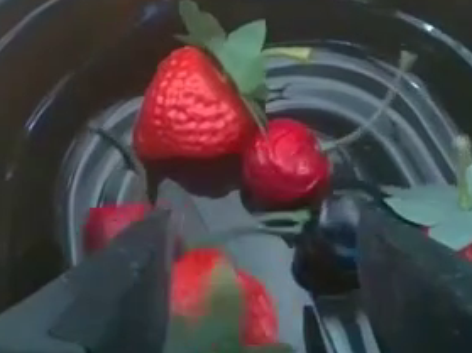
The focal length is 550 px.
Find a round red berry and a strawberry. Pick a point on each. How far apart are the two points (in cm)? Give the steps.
Round red berry: at (283, 166), depth ≈ 14.3 cm
Strawberry: at (217, 304), depth ≈ 12.6 cm
Offset across the image ≈ 3.6 cm
Depth offset = 14.3 - 12.6 = 1.7 cm
Total distance = √(offset across the image² + depth offset²) = √(3.6² + 1.7²) = 4.0 cm
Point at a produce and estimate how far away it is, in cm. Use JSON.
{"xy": [186, 108], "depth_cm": 14.4}
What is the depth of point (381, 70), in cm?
16.4
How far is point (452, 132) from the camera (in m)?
0.151
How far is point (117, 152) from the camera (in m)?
0.162
